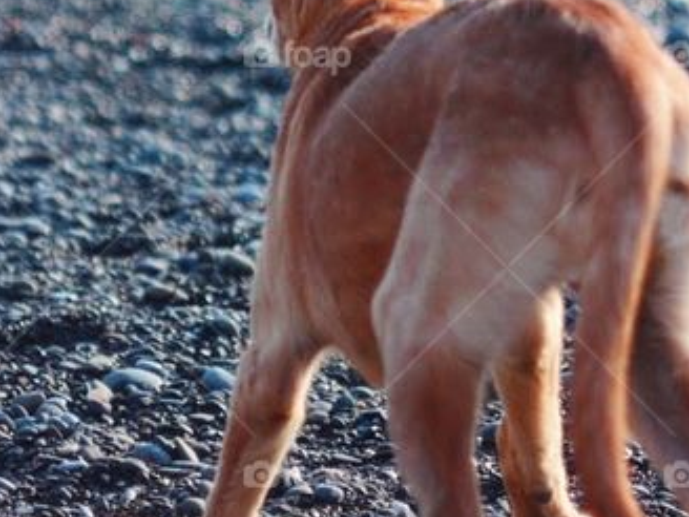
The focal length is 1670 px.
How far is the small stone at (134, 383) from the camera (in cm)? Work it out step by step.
Opposite edges: (104, 376), (164, 384)
Actual size ≈ 23.5 cm
Apparent size = √((164 − 104)² + (384 − 376)²) = 61 px
Depth = focal length × actual size ÷ apparent size = 1670 × 23.5 ÷ 61 = 643.4 cm
